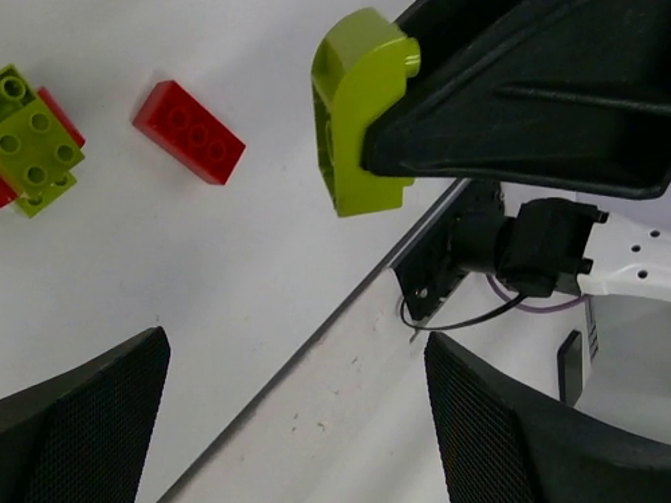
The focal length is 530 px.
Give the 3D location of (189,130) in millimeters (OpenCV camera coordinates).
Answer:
(-88, -72, 316)

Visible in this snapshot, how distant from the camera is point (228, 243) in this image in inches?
14.65

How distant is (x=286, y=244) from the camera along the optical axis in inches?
16.20

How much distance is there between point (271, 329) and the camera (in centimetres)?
41.3

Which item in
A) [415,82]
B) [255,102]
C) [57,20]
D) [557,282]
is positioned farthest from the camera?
[557,282]

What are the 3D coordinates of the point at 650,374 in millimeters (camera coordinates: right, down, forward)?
(612, 241, 1028)

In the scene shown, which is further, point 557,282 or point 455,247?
point 455,247

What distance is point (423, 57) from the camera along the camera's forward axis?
158 mm

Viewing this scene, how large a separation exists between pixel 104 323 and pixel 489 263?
363 millimetres

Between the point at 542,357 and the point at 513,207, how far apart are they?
30.2cm

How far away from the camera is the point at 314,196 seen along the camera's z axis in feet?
1.397

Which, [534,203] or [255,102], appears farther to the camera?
[534,203]

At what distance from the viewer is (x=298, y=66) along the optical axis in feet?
1.298

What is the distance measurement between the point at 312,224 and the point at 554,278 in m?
0.218

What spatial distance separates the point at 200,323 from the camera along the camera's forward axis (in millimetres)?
364

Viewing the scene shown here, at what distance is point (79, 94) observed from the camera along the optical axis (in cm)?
28.7

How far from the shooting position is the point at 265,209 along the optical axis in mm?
392

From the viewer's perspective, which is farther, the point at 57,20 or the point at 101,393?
the point at 57,20

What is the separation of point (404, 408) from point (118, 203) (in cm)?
38.9

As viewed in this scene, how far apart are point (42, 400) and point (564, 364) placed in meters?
0.937

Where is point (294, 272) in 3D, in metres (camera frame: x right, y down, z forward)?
(-0.033, 0.018, 0.423)

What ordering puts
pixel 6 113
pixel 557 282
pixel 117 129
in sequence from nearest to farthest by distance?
1. pixel 6 113
2. pixel 117 129
3. pixel 557 282

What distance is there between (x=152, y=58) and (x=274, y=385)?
257 millimetres
